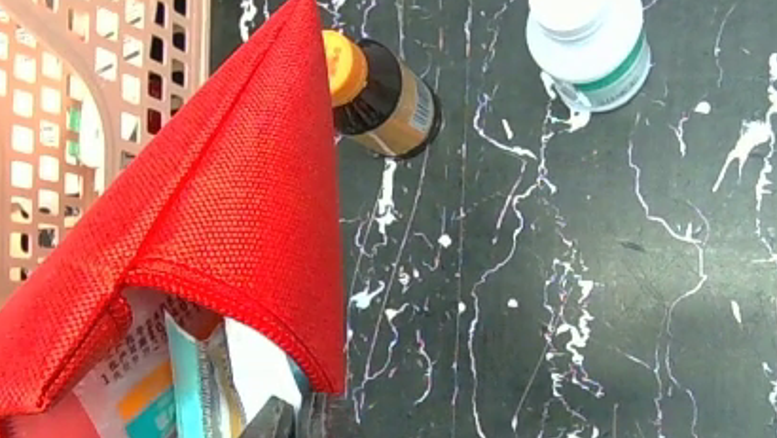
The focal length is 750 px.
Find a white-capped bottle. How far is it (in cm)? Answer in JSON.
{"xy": [586, 36], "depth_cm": 28.4}
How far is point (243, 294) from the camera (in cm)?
13.7
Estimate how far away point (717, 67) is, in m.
0.340
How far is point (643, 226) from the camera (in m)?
0.355
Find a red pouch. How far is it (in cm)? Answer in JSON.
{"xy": [218, 220], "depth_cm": 14.2}
